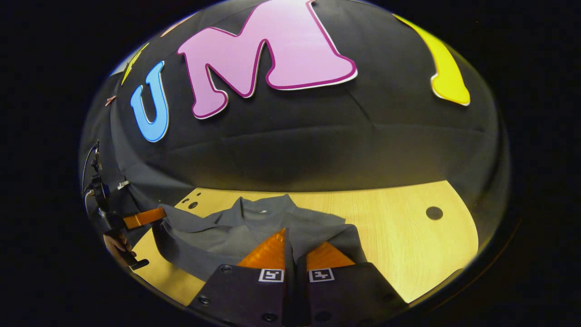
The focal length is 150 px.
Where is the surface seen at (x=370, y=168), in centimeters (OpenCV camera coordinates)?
(19.8, 0.3, 32.6)

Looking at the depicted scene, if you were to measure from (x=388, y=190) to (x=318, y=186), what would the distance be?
217 mm

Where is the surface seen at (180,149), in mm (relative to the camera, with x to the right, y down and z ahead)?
(-383, -69, 394)

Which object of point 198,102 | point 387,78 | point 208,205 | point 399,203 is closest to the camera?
point 387,78

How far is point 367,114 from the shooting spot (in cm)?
22.9

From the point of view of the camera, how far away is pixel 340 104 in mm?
225

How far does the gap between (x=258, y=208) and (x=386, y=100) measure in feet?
1.484

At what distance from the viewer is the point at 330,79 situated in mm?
189

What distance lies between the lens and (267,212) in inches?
15.55

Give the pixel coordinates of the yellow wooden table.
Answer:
[408, 236]

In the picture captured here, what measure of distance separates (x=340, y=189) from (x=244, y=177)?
0.988 ft

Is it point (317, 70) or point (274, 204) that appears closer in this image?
point (317, 70)

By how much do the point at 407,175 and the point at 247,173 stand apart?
1.564 ft

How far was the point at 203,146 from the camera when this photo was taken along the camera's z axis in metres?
0.362

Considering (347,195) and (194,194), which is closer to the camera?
(347,195)

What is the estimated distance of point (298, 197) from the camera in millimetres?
443

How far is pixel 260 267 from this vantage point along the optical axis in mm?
73

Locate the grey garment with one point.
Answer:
(254, 227)

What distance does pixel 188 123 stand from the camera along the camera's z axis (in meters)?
0.308
